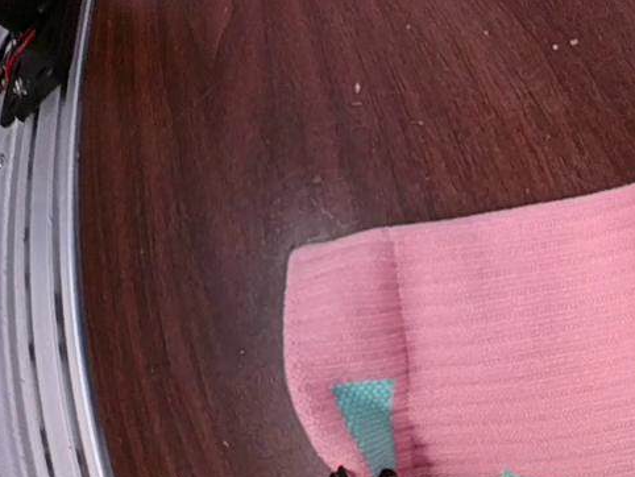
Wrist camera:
The distance between the lens and the spot at (565, 249) is 4 inches.
The spot at (523, 7) lies at a distance from the spot at (381, 339) of about 4 inches.
The spot at (397, 414) appears at a camera distance of 4 inches.
Of the two, the spot at (523, 7) and the spot at (111, 158), the farther is the spot at (111, 158).
The picture puts the spot at (15, 261) at a depth of 8 inches.
As the crow flies, the spot at (111, 158) to the spot at (397, 414) is 6 inches.
Looking through the camera, the spot at (381, 339) is about 4 inches away.
